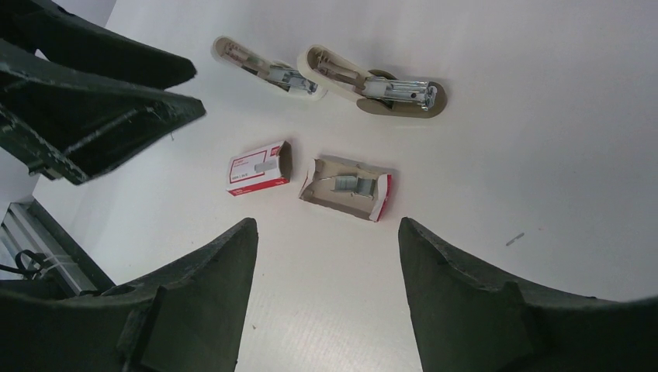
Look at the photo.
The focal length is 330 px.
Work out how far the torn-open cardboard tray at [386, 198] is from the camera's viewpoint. 24.5 centimetres.
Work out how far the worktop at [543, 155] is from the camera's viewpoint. 20.7 centimetres.
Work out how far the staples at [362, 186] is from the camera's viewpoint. 26.4 centimetres.
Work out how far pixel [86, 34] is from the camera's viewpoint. 21.1 centimetres.
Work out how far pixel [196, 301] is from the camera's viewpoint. 8.0 centimetres.
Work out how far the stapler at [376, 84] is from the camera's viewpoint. 25.7 centimetres.
